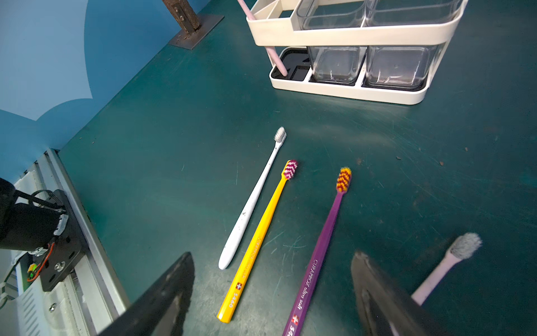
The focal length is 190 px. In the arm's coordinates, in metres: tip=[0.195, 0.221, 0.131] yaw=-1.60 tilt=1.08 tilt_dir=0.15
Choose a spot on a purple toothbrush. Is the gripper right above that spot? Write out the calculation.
Purple toothbrush: at (295, 321)
Spot straight below the gripper: (305, 277)
Gap right in the picture ≈ -0.012 m
Gap up in the picture ≈ -0.032 m
Picture right, in the arm's axes = (cos(yaw), sin(yaw)) = (cos(-1.60), sin(-1.60)) = (-0.029, -1.000)
Picture up, in the arm's axes = (-sin(yaw), cos(yaw)) = (1.000, -0.029)
Move = gap right × picture right + gap up × picture up = -0.012 × (-0.029, -1.000) + (-0.032) × (1.000, -0.029) = (-0.032, 0.013) m
New position = tip + move = (0.195, 0.221) + (-0.032, 0.013) = (0.163, 0.234) m
Distance to move = √((-0.032)² + 0.013²) = 0.035 m
Lined up (within 0.02 m)? 0.035 ≥ 0.02, so no
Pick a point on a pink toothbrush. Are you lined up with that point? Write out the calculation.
Pink toothbrush: at (280, 67)
Spot straight below the gripper: (305, 277)
Gap right in the picture ≈ -0.009 m
Gap up in the picture ≈ 0.278 m
Picture right, in the arm's axes = (cos(yaw), sin(yaw)) = (cos(-1.60), sin(-1.60)) = (-0.029, -1.000)
Picture up, in the arm's axes = (-sin(yaw), cos(yaw)) = (1.000, -0.029)
Move = gap right × picture right + gap up × picture up = -0.009 × (-0.029, -1.000) + 0.278 × (1.000, -0.029) = (0.278, 0.001) m
New position = tip + move = (0.195, 0.221) + (0.278, 0.001) = (0.473, 0.222) m
Distance to move = √(0.278² + 0.001²) = 0.278 m
Lined up (within 0.02 m)? 0.278 ≥ 0.02, so no
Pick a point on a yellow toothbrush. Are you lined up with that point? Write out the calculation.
Yellow toothbrush: at (226, 312)
Spot straight below the gripper: (305, 277)
Gap right in the picture ≈ -0.083 m
Gap up in the picture ≈ -0.028 m
Picture right, in the arm's axes = (cos(yaw), sin(yaw)) = (cos(-1.60), sin(-1.60)) = (-0.029, -1.000)
Picture up, in the arm's axes = (-sin(yaw), cos(yaw)) = (1.000, -0.029)
Move = gap right × picture right + gap up × picture up = -0.083 × (-0.029, -1.000) + (-0.028) × (1.000, -0.029) = (-0.026, 0.084) m
New position = tip + move = (0.195, 0.221) + (-0.026, 0.084) = (0.169, 0.305) m
Distance to move = √((-0.026)² + 0.084²) = 0.088 m
Lined up (within 0.02 m)? 0.088 ≥ 0.02, so no
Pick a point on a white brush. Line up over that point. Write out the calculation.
White brush: at (235, 236)
Spot straight below the gripper: (305, 277)
Gap right in the picture ≈ -0.080 m
Gap up in the picture ≈ 0.041 m
Picture right, in the arm's axes = (cos(yaw), sin(yaw)) = (cos(-1.60), sin(-1.60)) = (-0.029, -1.000)
Picture up, in the arm's axes = (-sin(yaw), cos(yaw)) = (1.000, -0.029)
Move = gap right × picture right + gap up × picture up = -0.080 × (-0.029, -1.000) + 0.041 × (1.000, -0.029) = (0.043, 0.079) m
New position = tip + move = (0.195, 0.221) + (0.043, 0.079) = (0.238, 0.300) m
Distance to move = √(0.043² + 0.079²) = 0.090 m
Lined up already (within 0.02 m)? 0.090 ≥ 0.02, so no
